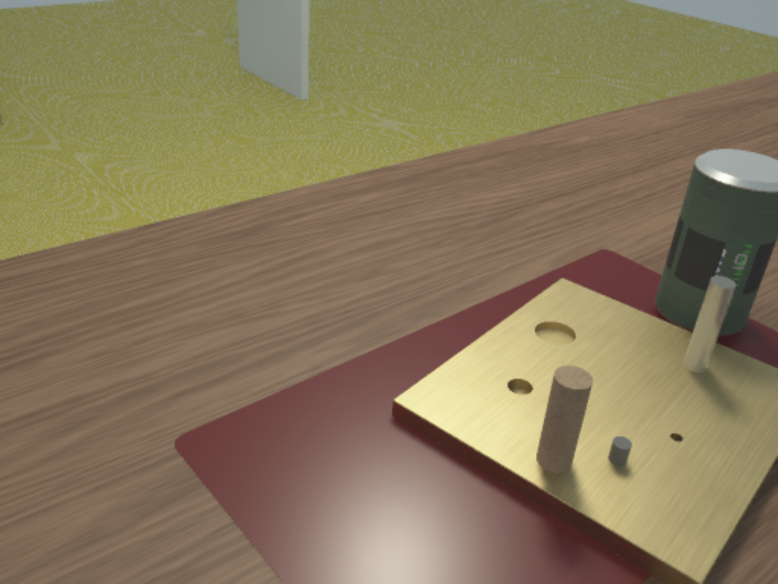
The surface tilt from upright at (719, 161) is 89°.
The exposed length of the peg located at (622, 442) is 1.3 cm.
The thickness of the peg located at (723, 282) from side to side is 1.5 cm.
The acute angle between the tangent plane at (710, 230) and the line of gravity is 0°.
